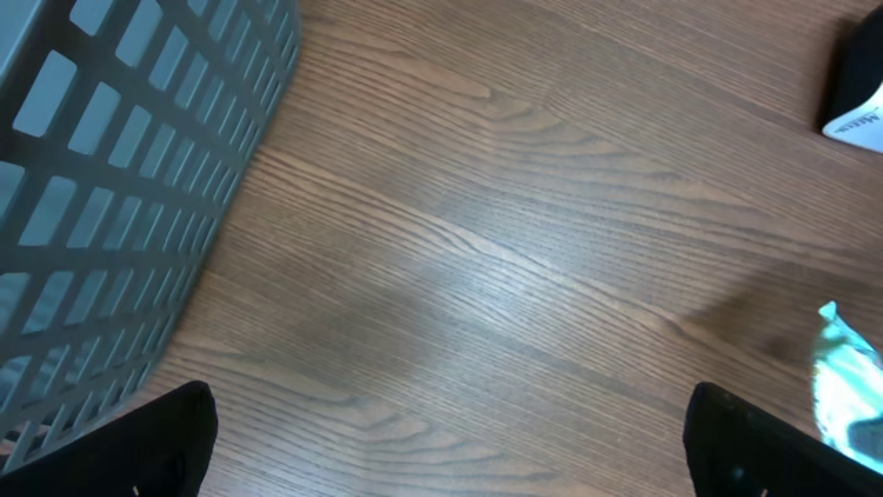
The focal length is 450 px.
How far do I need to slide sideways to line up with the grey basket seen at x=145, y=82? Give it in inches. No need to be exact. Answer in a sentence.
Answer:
The side-to-side move that centers the gripper on the grey basket seen at x=145, y=82 is 5 in left.
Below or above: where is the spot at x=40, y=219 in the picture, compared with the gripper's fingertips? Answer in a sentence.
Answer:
In the picture, the spot at x=40, y=219 is above the gripper's fingertips.
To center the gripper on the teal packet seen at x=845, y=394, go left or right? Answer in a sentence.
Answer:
From the hand's current position, the teal packet seen at x=845, y=394 is to the right.
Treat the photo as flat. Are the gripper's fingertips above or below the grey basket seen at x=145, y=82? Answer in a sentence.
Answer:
In the photo, the gripper's fingertips are below the grey basket seen at x=145, y=82.
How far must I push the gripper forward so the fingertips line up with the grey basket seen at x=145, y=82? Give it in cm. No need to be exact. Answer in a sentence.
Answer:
Depth-wise, along the approach, the grey basket seen at x=145, y=82 lies in front of the fingers by 12 cm.
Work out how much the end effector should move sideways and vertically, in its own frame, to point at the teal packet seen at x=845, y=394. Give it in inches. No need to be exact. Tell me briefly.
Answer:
You'd move 13 in right and 8 in down.
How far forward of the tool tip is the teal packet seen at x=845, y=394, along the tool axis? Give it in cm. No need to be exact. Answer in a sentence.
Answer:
The gripper's remaining advance to be level with the teal packet seen at x=845, y=394 is 21 cm.
